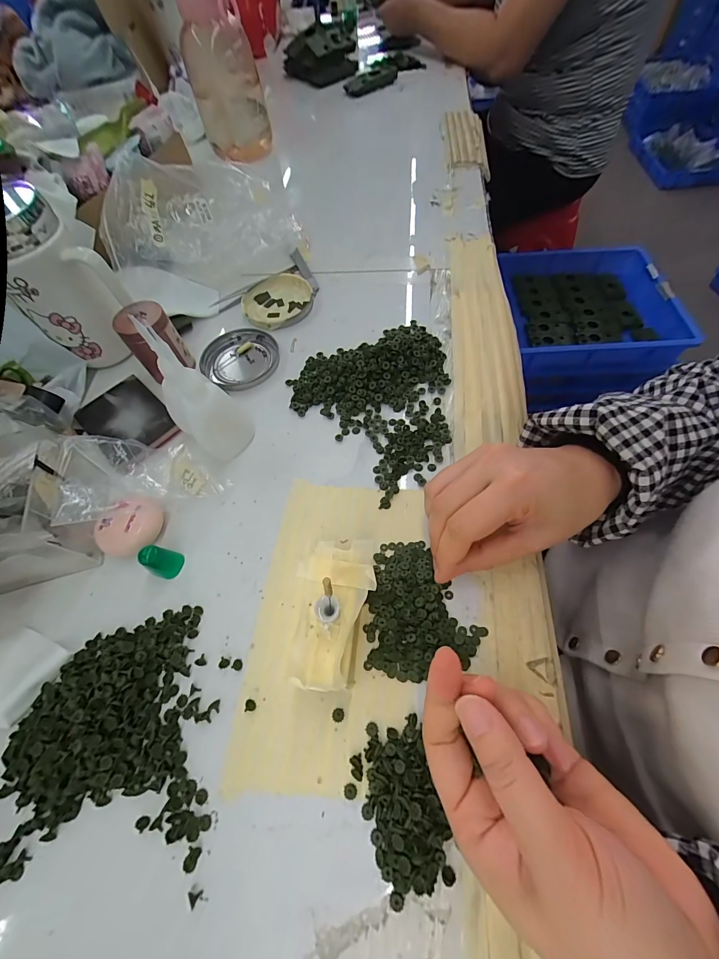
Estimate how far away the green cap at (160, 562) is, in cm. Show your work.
Opposite edges: (137, 554), (182, 569)
Real size: about 3.4 cm
Size in the image = sqrt((182 - 137)^2 + (569 - 554)^2) = 47 px
Focal length: about 360 px
Distance = focal length * real size / size in the image = 360 * 3.4 / 47 = 26.0 cm
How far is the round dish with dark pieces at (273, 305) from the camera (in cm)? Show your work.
Opposite edges: (247, 317), (311, 286)
Real size: about 8.1 cm
Size in the image = sqrt((311 - 247)^2 + (317 - 286)^2) = 71 px
Distance = focal length * real size / size in the image = 360 * 8.1 / 71 = 41.1 cm
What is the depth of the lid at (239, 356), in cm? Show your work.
Opposite edges: (198, 361), (279, 361)
Real size: about 8.3 cm
Size in the image = 279 - 198 = 81 px
Distance = focal length * real size / size in the image = 360 * 8.3 / 81 = 36.9 cm
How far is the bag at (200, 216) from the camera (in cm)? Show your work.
Opposite edges: (105, 201), (298, 247)
Real size: about 23.0 cm
Size in the image = sqrt((298 - 105)^2 + (247 - 201)^2) = 198 px
Distance = focal length * real size / size in the image = 360 * 23.0 / 198 = 41.8 cm
